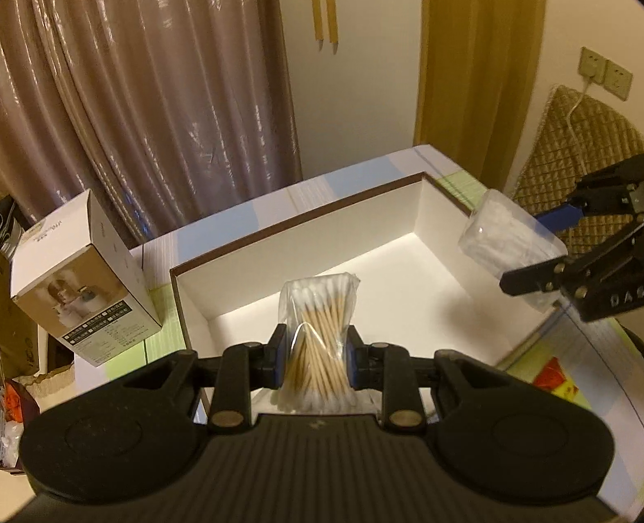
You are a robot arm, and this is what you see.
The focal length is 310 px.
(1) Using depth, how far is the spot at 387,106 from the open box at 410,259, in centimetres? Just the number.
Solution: 44.4
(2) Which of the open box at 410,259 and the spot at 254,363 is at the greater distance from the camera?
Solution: open box at 410,259
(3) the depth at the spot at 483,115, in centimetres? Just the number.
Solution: 66.2
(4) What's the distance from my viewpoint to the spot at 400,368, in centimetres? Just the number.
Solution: 8.5
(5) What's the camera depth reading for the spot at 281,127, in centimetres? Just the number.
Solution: 134.3
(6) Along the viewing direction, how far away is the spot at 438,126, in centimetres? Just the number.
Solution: 62.4
